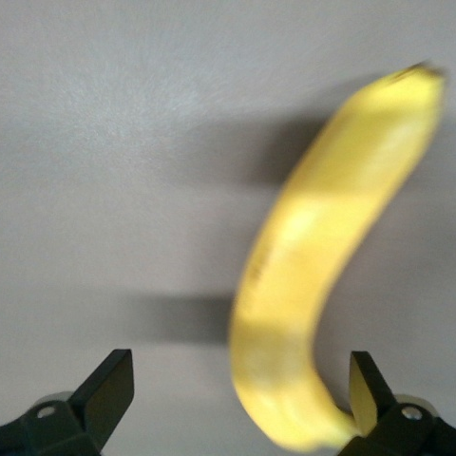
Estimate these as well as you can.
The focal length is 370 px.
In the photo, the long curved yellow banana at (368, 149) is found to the right of the gripper.
